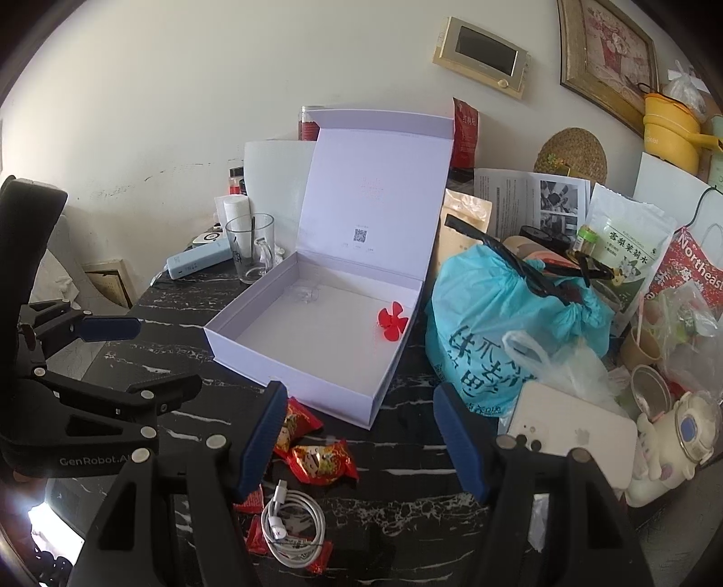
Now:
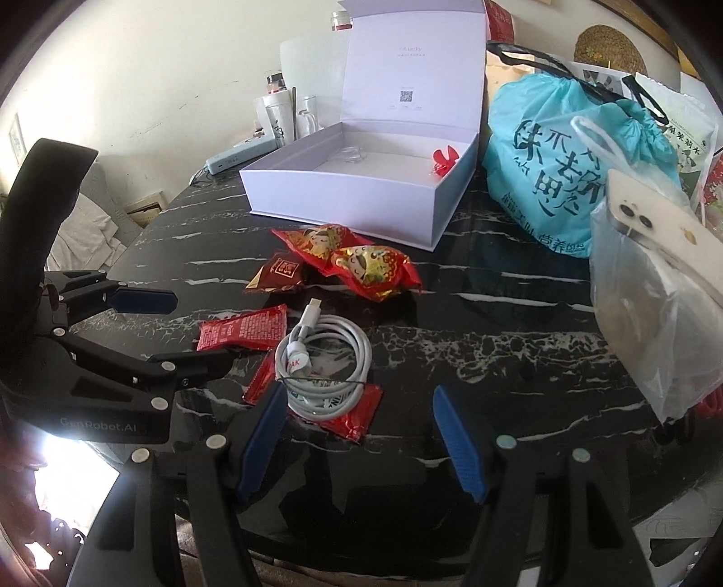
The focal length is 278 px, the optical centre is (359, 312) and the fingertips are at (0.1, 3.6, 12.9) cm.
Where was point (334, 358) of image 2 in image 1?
[299, 521]
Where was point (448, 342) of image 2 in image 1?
[377, 509]
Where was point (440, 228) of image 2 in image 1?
[377, 404]
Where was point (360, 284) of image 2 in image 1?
[315, 477]
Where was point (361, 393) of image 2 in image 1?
[320, 550]
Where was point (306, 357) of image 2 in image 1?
[283, 531]
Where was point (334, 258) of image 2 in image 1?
[294, 454]
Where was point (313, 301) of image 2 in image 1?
[281, 483]
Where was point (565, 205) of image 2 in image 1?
[485, 390]
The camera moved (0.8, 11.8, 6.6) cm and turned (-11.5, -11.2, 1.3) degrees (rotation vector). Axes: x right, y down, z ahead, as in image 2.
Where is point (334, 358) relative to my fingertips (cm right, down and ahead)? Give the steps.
In image 1: (299, 521)
Lens distortion: too large to triangulate
Depth by eye ~ 17.0 cm
Right of the camera = (x - centre x) * depth / focal length = (334 - 359) * 17.0 / 278 = -1.5 cm
Down from the camera = (y - centre y) * depth / focal length = (358 - 312) * 17.0 / 278 = 2.8 cm
From the fingertips = (right, down, depth) - fingertips = (-1.5, 2.8, 17.0) - (0.1, 3.6, 12.9) = (-1.6, -0.8, 4.1) cm
Between the fingers? no
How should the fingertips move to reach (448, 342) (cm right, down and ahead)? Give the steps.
In image 1: (377, 509)
Lens distortion: too large to triangulate
Depth by eye ~ 16.9 cm
Right of the camera ~ 5.7 cm
Down from the camera ~ 1.9 cm
From the fingertips = (right, down, depth) - fingertips = (5.7, 1.9, 16.9) - (0.1, 3.6, 12.9) = (5.6, -1.7, 4.0) cm
Between the fingers? no
